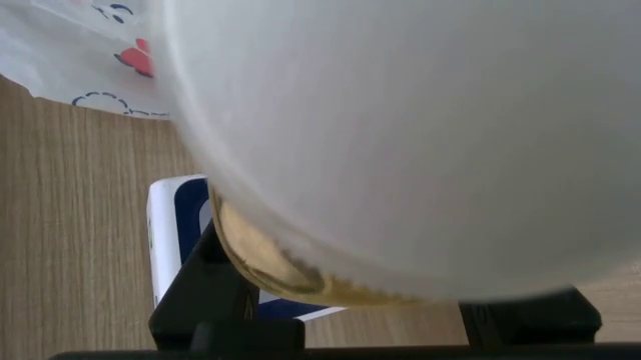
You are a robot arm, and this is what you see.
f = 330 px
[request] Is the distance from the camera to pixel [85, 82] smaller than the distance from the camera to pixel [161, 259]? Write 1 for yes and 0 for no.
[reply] 0
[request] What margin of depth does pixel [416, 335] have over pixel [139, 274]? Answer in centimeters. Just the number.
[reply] 6.2
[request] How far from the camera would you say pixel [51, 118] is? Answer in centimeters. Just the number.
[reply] 21.2
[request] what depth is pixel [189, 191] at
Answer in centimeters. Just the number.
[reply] 17.7
